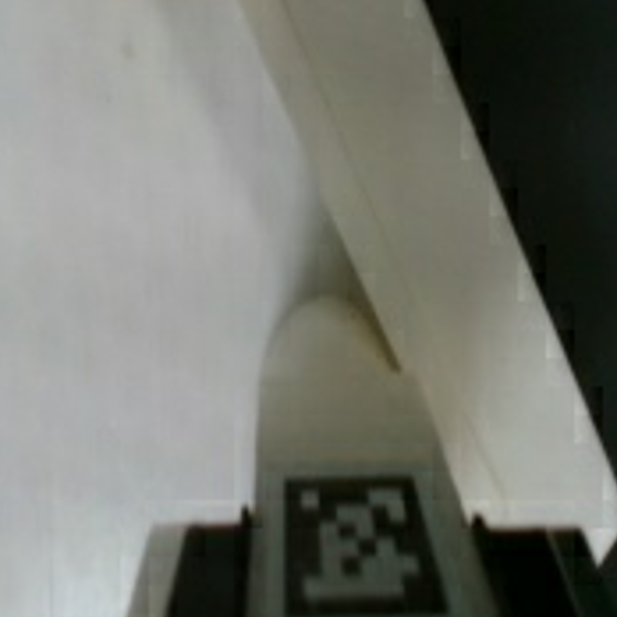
Find the distance between pixel (x=214, y=420) and the camera. (Unit: m)
about 0.14 m
Which one is less deep in the scene, pixel (x=37, y=494) or pixel (x=519, y=455)?
pixel (x=519, y=455)
From this vantage point, how far off is pixel (x=97, y=377)? (Unit: m)
about 0.14 m
What is the true 3D distance from pixel (x=97, y=377) to pixel (x=23, y=310)? (Unit: m)
about 0.02 m
In this image, which is closer: pixel (x=23, y=310) or pixel (x=374, y=69)?
pixel (x=374, y=69)
At what distance from the camera does pixel (x=171, y=118) appear? (Unit: m)
about 0.13 m
Taking depth into account, what's the distance between pixel (x=374, y=69) and pixel (x=519, y=455)? (Unit: m)
about 0.05 m
